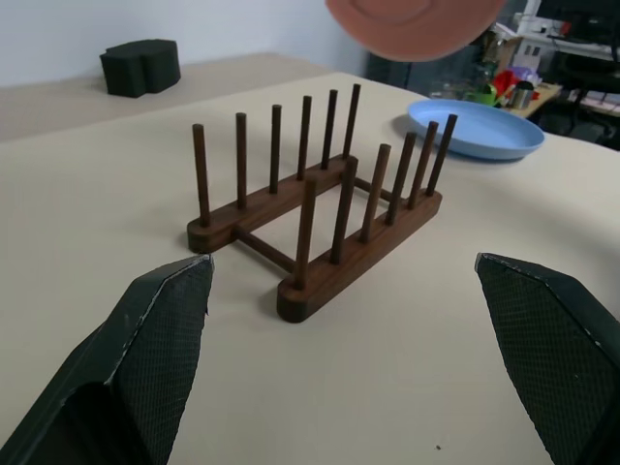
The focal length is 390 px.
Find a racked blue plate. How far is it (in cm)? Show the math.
Location: (500, 131)
Opposite edges: (410, 115), (540, 144)
Apparent size = sqrt((540 - 410)**2 + (144 - 115)**2) = 133 px
Real size ~ 18.0 cm
Depth = focal length * real size / apparent size = 390 * 18.0 / 133 = 52.8 cm
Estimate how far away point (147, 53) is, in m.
0.566
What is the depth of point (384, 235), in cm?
30.1
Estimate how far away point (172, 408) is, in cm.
7.4
